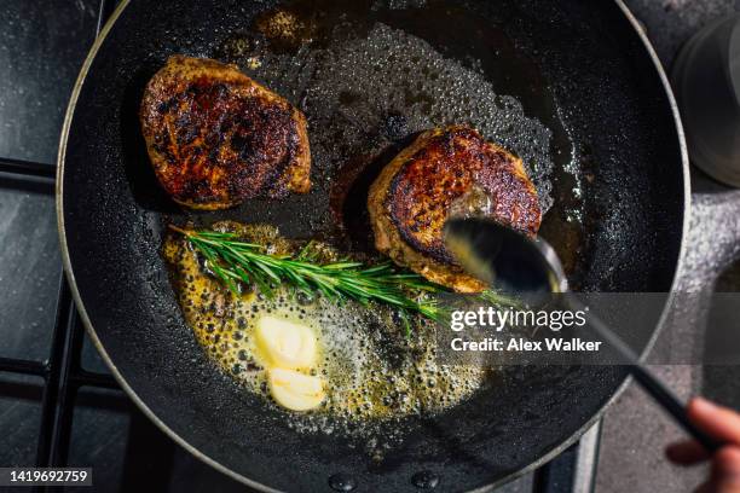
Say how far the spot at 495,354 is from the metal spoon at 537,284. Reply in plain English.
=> Somewhere around 2.6 inches.
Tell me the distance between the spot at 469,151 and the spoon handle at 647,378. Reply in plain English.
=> About 4.9 inches apart.
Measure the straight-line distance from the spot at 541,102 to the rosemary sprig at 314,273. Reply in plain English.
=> About 5.3 inches apart.
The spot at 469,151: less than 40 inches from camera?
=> yes
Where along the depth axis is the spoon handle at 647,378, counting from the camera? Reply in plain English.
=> The camera is 16.1 inches from the spoon handle at 647,378.
